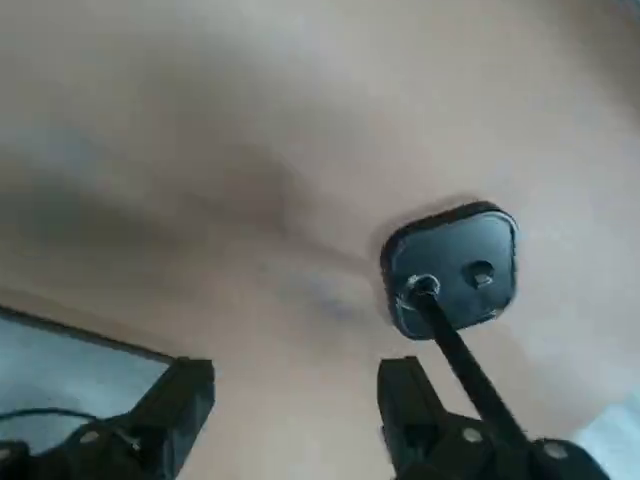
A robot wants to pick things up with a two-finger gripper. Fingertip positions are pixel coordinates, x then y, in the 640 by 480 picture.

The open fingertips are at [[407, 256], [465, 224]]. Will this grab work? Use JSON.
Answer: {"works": false, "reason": "too_narrow"}

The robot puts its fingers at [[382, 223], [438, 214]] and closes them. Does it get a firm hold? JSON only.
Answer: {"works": false, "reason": "finger_hits_object"}

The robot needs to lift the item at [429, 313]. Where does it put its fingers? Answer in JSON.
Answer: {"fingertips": [[450, 393], [521, 376]]}

